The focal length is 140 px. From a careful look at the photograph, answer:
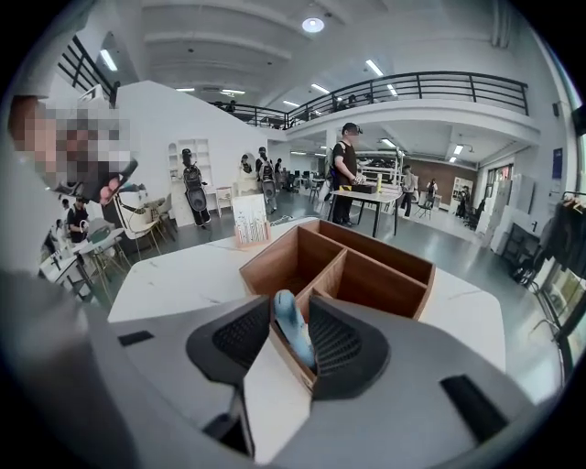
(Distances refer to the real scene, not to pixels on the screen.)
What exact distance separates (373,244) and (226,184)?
386.9 cm

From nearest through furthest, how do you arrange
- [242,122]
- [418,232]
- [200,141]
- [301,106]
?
[418,232]
[200,141]
[242,122]
[301,106]

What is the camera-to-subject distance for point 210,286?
0.25 meters

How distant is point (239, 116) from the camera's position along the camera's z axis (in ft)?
14.47

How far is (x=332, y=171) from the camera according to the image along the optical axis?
1776mm

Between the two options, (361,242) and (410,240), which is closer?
(361,242)

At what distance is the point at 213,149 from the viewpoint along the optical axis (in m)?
2.85

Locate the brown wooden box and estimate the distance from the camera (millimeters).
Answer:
(275,258), 217 millimeters

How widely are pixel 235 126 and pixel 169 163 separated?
1.92 metres

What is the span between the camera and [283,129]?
17.701ft

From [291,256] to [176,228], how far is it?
3.44 metres

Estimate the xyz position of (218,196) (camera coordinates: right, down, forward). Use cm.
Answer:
(-177.8, -83.2, 309.5)

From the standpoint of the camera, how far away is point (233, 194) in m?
3.59

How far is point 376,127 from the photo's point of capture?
313.7 centimetres

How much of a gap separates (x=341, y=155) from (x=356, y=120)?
257.7 centimetres

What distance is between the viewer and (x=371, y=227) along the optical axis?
2390 mm

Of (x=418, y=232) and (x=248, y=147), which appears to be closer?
(x=418, y=232)

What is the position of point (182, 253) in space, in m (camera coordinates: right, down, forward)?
(-0.333, 0.070, 0.358)
